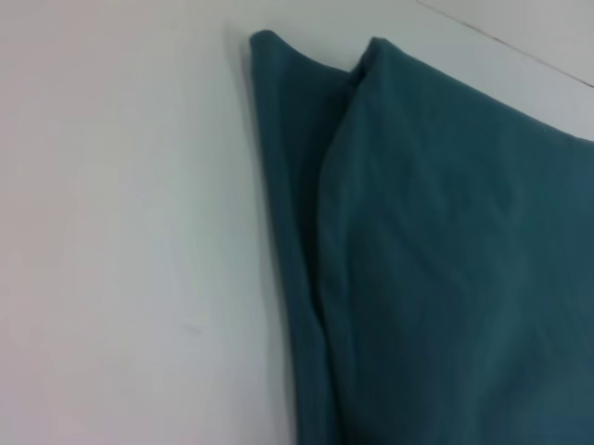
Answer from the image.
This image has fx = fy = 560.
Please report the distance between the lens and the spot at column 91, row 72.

22.3 centimetres

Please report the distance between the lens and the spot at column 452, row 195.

27.5 centimetres

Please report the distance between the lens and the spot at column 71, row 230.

19.3 centimetres

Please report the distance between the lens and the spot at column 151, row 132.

22.6 centimetres

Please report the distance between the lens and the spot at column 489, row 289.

25.8 centimetres

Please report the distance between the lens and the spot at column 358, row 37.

32.7 centimetres

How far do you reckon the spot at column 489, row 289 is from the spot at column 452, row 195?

4.9 centimetres

